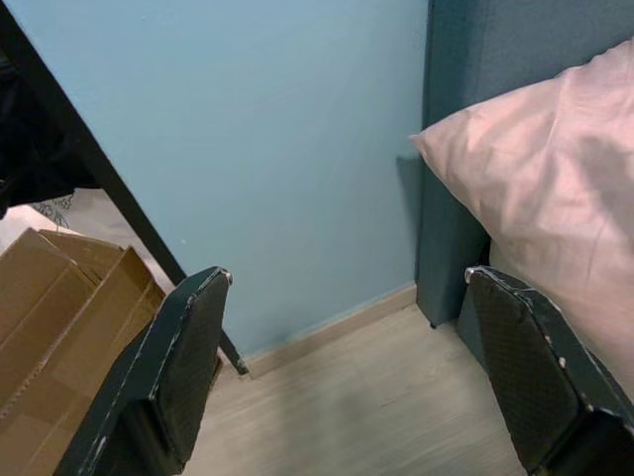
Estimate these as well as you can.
Q: Compared to the point at (225,273), how much farther from the lens is the point at (612,123)?
A. 296 mm
B. 559 mm
A: A.
Q: How far into the scene is the point at (532,113), counting from the camera?
A. 434 mm
B. 304 mm
C. 212 mm
D. 621 mm
A: A.
Q: Checking: how far is the point at (170,148) from my camera right now?
A. 301 mm
B. 467 mm
C. 194 mm
A: B.
Q: Distance of the point at (49,92) from the lens?
A. 1766 mm
B. 632 mm
C. 378 mm
D. 1057 mm
A: C.
Q: distance from the point at (225,273) to the point at (170,148)?
A. 195 mm
B. 405 mm
A: B.
Q: How far away does the point at (507,224) sit from the point where this was shot?
A. 286 mm
B. 438 mm
A: B.
Q: Looking at this photo, what's the depth of the point at (508,69)?
A. 2068 mm
B. 967 mm
C. 452 mm
A: C.
